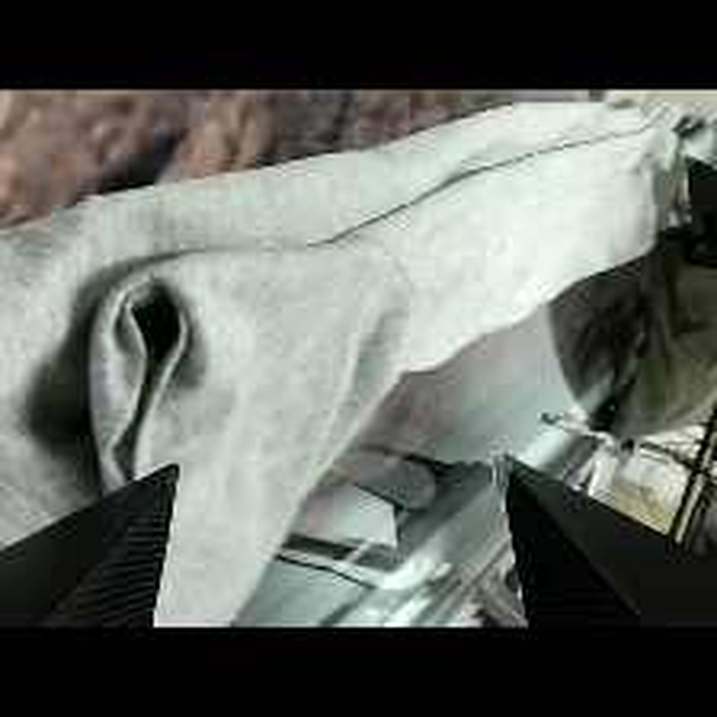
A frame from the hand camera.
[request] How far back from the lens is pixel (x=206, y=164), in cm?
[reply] 25.5
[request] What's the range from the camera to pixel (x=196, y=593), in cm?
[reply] 31.4
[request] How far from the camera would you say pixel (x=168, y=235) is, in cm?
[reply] 24.4
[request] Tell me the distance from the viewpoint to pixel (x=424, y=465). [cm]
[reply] 51.2
